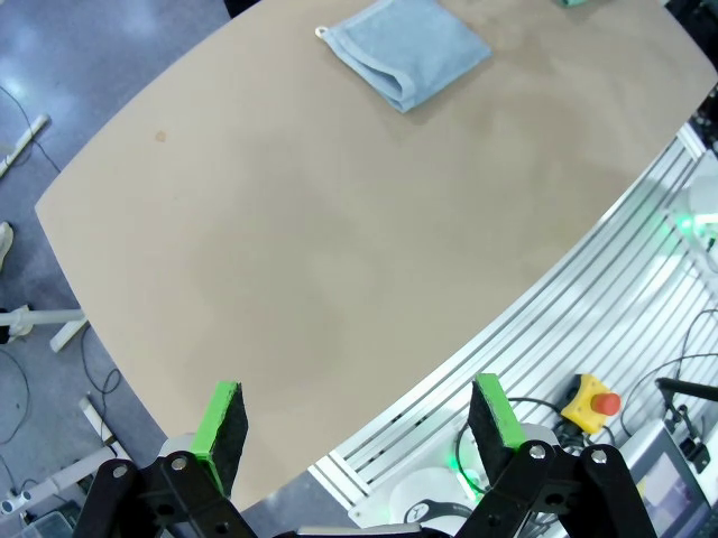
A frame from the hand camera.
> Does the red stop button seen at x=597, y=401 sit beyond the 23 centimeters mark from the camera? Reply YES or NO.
YES
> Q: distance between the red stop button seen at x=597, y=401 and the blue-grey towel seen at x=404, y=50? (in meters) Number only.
0.614
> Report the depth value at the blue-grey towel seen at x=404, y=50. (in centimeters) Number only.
52.6
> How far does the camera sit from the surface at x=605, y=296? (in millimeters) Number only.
637
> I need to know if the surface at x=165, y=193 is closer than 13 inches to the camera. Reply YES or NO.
NO
